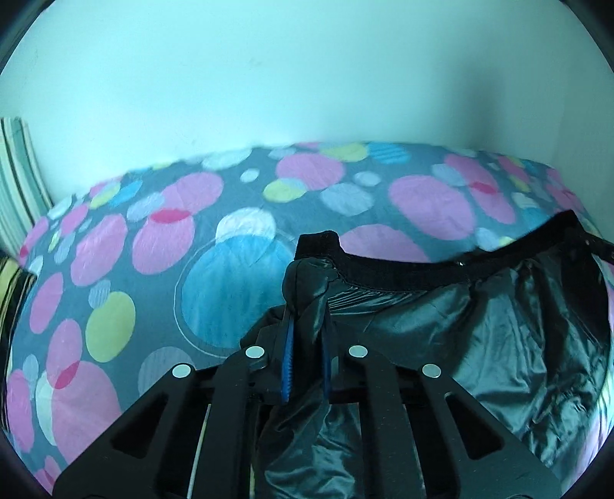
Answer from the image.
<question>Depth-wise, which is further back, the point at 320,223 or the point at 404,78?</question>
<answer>The point at 404,78 is farther.</answer>
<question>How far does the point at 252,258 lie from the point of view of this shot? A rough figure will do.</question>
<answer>Its depth is about 28 cm.</answer>
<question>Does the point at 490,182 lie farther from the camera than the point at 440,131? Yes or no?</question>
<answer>No.</answer>
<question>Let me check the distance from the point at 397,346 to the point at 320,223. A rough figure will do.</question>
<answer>Roughly 20 cm.</answer>
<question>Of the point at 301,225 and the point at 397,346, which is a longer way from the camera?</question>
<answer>The point at 301,225, I'd say.</answer>
